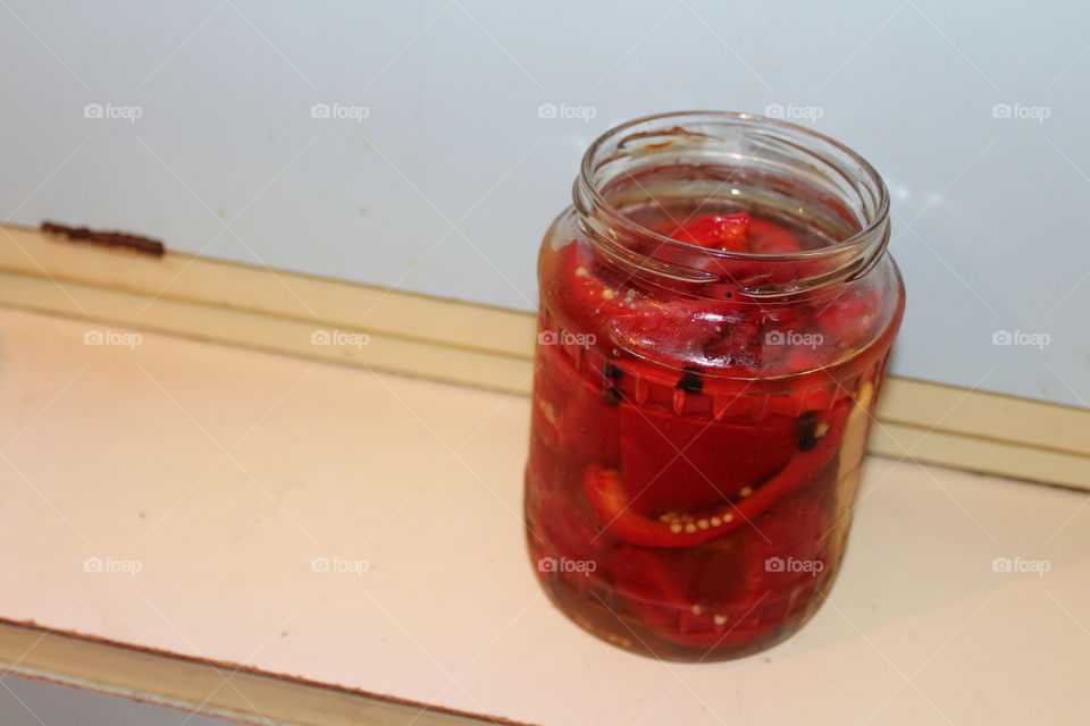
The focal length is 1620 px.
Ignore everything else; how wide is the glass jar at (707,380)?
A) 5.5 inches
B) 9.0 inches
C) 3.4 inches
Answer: C) 3.4 inches
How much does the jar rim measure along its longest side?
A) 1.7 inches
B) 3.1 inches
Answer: B) 3.1 inches
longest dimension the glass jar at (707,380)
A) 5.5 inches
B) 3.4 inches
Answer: A) 5.5 inches
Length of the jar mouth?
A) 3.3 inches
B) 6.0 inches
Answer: A) 3.3 inches
